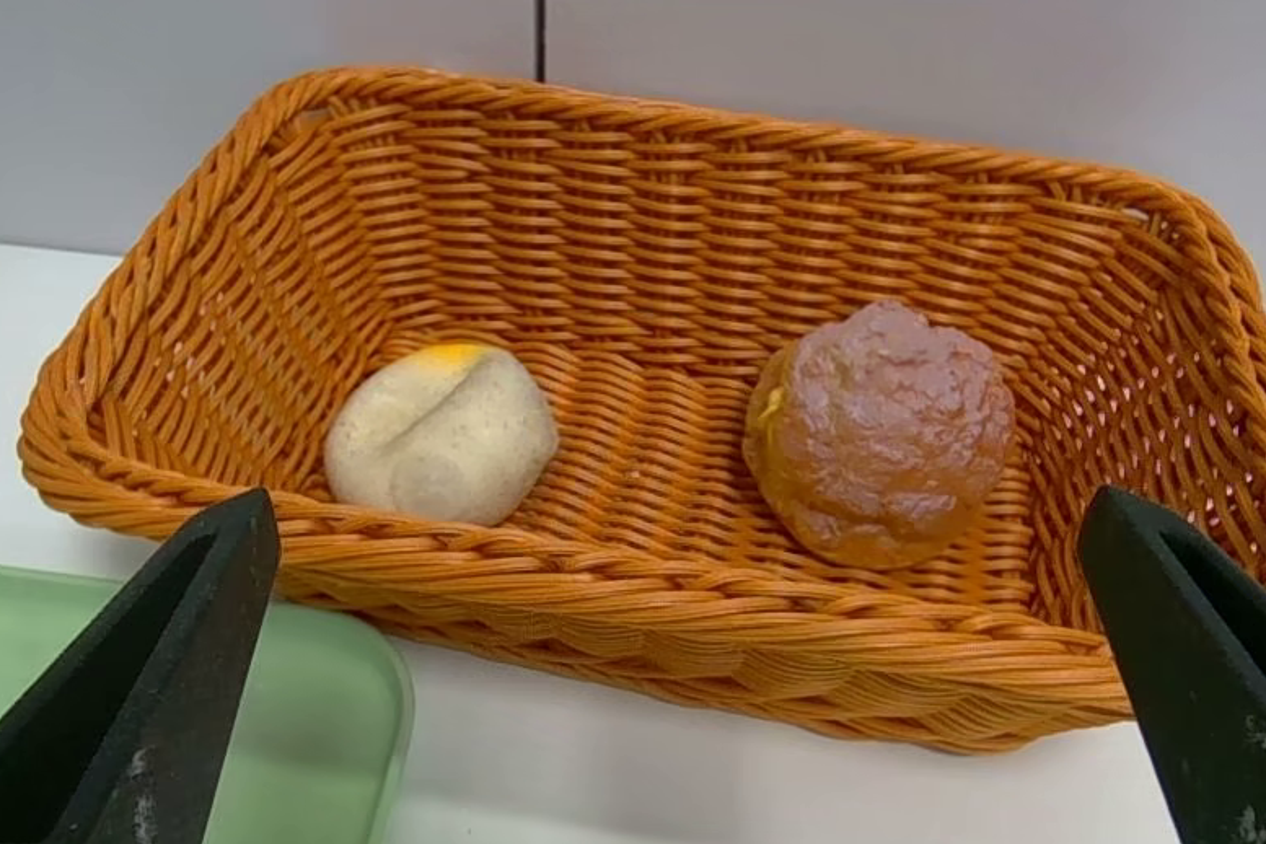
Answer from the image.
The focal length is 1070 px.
The brown bun @ (879, 427) measures 7.3 centimeters across.
The actual distance between the pale bun @ (443, 430) and the brown bun @ (879, 427) is close to 11.7 centimeters.
